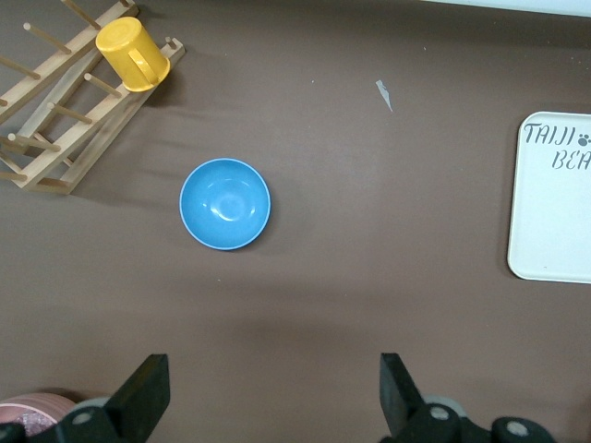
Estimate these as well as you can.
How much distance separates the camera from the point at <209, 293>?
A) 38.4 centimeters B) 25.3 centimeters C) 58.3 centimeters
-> C)
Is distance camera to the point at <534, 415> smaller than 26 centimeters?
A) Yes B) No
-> B)
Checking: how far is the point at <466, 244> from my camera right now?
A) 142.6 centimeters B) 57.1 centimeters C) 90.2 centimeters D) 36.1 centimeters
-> B)
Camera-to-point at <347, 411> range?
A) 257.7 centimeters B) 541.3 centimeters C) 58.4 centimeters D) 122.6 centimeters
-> C)
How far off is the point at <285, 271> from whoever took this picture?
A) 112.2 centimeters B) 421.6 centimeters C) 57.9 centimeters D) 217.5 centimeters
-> C)
